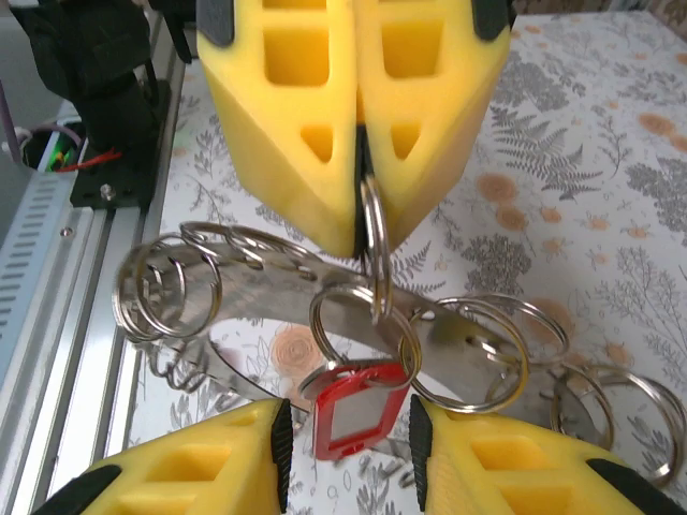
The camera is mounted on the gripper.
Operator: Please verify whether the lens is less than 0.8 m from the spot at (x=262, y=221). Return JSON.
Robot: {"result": true}
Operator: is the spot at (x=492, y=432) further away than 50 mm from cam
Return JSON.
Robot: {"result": true}
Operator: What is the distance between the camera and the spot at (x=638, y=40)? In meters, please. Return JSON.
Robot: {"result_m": 0.602}
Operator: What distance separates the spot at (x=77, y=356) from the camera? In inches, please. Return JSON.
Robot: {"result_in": 11.9}
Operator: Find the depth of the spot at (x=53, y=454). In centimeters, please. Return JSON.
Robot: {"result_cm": 26.4}
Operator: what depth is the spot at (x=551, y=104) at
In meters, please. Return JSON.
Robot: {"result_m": 0.501}
